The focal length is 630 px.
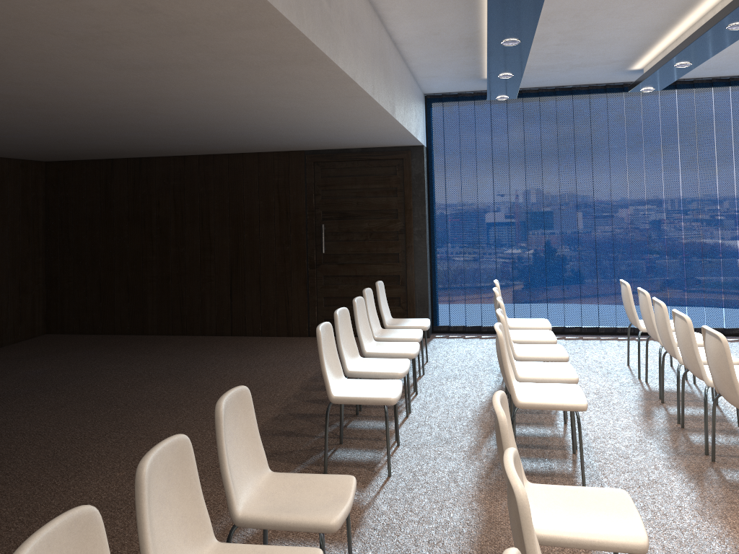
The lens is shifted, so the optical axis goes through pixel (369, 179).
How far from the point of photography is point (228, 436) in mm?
2717

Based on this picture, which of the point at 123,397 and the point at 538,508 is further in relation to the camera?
the point at 123,397

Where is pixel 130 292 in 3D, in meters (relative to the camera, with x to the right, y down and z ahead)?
(-3.31, 1.57, 8.77)

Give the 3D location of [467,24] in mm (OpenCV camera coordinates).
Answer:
(796, -1263, 5147)

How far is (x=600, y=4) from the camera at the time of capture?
4726mm

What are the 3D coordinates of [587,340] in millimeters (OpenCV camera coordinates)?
(2628, 1951, 7640)

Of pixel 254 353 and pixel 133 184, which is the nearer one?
pixel 254 353

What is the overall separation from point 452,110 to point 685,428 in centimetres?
473

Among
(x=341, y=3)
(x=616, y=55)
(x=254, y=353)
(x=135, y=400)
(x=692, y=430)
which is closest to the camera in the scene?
(x=341, y=3)

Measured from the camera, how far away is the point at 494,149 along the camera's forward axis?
8.17 metres

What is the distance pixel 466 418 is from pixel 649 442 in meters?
1.33

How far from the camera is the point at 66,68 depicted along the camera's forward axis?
3.32 meters

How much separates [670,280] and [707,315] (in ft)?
1.94

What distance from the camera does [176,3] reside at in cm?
233

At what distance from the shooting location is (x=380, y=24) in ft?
16.2

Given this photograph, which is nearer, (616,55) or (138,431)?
(138,431)

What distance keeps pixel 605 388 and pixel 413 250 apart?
9.92 ft

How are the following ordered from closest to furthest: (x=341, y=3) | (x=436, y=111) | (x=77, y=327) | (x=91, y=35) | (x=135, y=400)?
(x=91, y=35) < (x=341, y=3) < (x=135, y=400) < (x=436, y=111) < (x=77, y=327)

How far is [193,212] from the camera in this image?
8.64m

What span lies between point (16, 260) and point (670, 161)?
28.1ft

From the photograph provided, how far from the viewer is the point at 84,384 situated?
6.27 meters

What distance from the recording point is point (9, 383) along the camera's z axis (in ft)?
21.0

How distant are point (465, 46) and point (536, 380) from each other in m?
3.03
